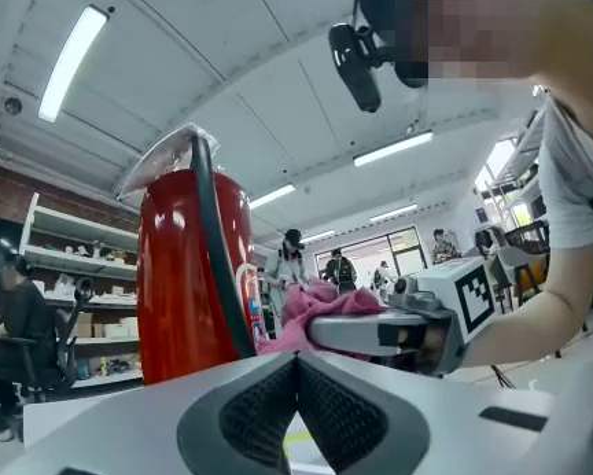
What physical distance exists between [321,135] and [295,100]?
70.3cm

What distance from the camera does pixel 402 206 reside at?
15.869 feet

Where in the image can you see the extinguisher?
(187, 280)

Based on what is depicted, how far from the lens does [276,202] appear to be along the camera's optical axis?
434.6 centimetres

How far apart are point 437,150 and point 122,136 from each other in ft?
16.284

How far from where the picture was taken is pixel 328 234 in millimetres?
5598

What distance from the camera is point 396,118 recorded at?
2634 mm

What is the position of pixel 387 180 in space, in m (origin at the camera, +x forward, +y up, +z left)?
(4.159, 1.235, -1.934)

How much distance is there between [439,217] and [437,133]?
11.130ft

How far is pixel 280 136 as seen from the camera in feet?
8.969

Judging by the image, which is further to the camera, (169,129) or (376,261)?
(376,261)

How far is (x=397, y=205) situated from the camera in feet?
16.174

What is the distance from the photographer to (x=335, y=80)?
2037 mm

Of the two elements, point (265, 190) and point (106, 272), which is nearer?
point (106, 272)

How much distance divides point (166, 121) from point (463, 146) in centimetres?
481.0

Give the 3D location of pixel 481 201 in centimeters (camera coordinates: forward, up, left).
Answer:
(502.8, 120.8, -555.7)

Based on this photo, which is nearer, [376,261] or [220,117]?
[220,117]

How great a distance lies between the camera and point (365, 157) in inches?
110.65
